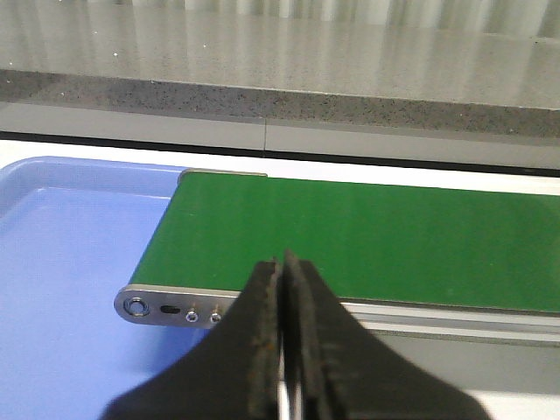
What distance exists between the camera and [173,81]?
1.752 ft

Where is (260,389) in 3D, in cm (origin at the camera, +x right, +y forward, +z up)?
(-0.3, 6.4, -3.0)

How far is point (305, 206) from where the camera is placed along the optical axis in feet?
1.14

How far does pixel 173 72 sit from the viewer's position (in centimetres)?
56.6

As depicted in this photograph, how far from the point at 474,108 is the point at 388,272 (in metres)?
0.34

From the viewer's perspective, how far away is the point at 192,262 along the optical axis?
279 millimetres

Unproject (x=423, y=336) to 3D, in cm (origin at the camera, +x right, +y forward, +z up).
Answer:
(8.9, 26.9, -9.1)

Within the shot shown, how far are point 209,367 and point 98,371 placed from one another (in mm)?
261

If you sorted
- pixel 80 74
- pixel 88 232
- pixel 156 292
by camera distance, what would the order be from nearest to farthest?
pixel 156 292 → pixel 88 232 → pixel 80 74

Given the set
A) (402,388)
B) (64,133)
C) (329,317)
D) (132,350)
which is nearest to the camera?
(402,388)

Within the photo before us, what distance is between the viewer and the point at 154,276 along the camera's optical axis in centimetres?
26.6

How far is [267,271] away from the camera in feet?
0.37

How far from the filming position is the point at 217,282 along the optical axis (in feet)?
0.87

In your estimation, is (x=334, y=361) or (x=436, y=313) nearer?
(x=334, y=361)

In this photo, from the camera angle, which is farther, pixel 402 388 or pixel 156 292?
pixel 156 292

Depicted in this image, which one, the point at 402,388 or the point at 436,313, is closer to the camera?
the point at 402,388

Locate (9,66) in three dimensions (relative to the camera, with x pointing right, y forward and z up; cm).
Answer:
(-34.0, 54.1, 15.5)

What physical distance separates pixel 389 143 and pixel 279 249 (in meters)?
0.33

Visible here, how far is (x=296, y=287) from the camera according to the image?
0.10 m

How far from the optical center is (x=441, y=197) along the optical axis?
37.2 centimetres

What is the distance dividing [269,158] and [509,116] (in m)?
0.31

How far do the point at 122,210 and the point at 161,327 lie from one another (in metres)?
0.17

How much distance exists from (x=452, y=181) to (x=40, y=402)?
0.47 m
